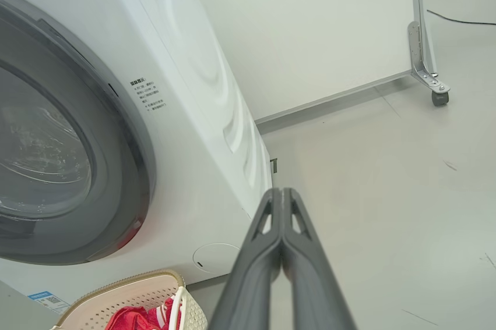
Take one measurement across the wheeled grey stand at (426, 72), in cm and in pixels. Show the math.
True span ≈ 23.2 cm
Edge pixels: (408, 33), (442, 105)
Apparent span = √((442 − 408)² + (105 − 33)²) = 80 px
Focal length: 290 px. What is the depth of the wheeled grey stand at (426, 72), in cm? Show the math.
Distance = focal length × true span / apparent span = 290 × 23.2 / 80 = 84.1 cm
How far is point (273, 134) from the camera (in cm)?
102.7
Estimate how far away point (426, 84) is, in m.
0.824
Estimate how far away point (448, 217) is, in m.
0.536
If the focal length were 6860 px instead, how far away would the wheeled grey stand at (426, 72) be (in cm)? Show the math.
Distance = focal length × true span / apparent span = 6860 × 23.2 / 80 = 1989.4 cm
